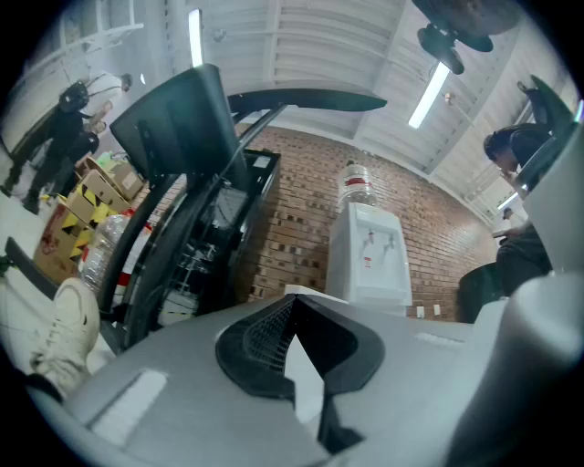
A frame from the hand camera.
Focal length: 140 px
Between point column 286, row 244 and point column 213, row 173, what's the distance?
[a] 0.35 m
[b] 0.65 m
Answer: [b]
What's the camera's distance to point column 364, row 121?
[a] 2.29 m
[b] 1.62 m
[c] 1.15 m
Answer: [b]
Give the 3D distance separating point column 225, row 137 and point column 364, row 121.
[a] 2.36 m
[b] 3.92 m
[c] 1.42 m
[d] 0.85 m
Answer: [a]
Estimate depth: point column 333, row 151.
[a] 0.97 m
[b] 0.61 m
[c] 1.54 m
[d] 2.45 m
Answer: [c]
Point column 225, row 137 closer than point column 282, row 171?
[a] Yes
[b] No
Answer: [a]
State how much farther from the camera point column 379, row 129 is than point column 286, row 244.
[a] 0.46 m
[b] 0.77 m
[c] 0.17 m
[d] 0.28 m
Answer: [b]
From this vantage point, how far off is point column 213, row 173?
[a] 0.31 m
[b] 0.15 m
Answer: [a]
